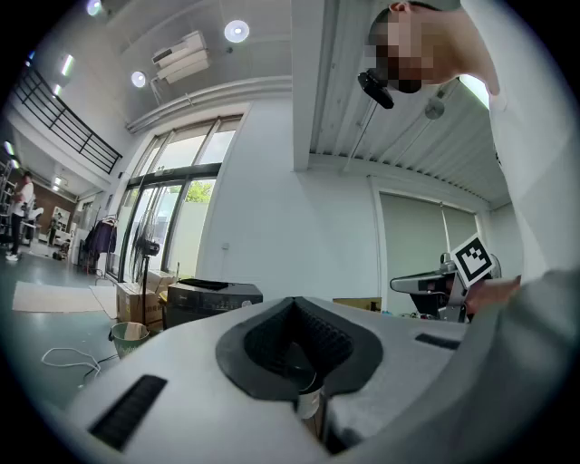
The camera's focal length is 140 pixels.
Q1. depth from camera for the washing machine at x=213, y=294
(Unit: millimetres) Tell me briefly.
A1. Along the camera's viewing axis, the washing machine at x=213, y=294 is 707mm out.

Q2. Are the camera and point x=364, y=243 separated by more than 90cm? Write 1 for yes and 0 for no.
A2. 1

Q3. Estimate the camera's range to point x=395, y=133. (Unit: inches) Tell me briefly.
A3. Measured from the camera, point x=395, y=133 is 51.6in away.

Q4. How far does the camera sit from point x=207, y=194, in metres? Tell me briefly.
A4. The estimated depth of point x=207, y=194 from the camera is 2.251m.

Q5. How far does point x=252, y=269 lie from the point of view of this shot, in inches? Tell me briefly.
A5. The range from the camera to point x=252, y=269 is 61.8in.

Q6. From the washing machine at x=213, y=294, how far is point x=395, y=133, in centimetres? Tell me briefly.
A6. The estimated distance from point x=395, y=133 to the washing machine at x=213, y=294 is 253.5cm.

